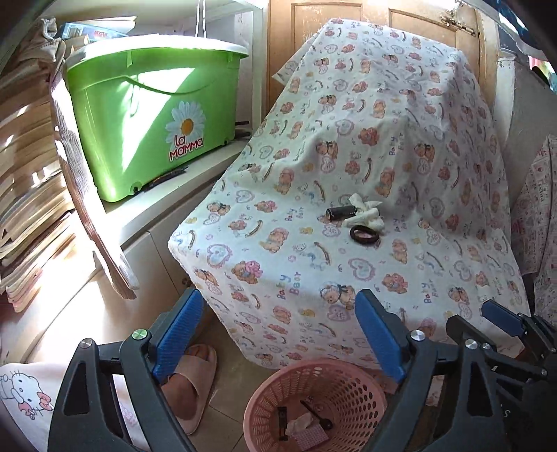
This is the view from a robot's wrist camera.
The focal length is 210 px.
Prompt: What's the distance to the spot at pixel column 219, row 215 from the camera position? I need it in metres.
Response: Approximately 0.310 metres.

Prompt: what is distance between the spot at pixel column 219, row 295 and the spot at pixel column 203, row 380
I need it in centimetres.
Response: Straight line: 32.4 centimetres.

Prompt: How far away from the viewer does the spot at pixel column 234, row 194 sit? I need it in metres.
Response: Around 0.345 metres.

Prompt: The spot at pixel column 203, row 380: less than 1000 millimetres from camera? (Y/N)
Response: Y

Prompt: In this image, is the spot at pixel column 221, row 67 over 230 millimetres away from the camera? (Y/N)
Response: Y

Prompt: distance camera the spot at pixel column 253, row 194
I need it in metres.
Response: Around 0.350 metres.

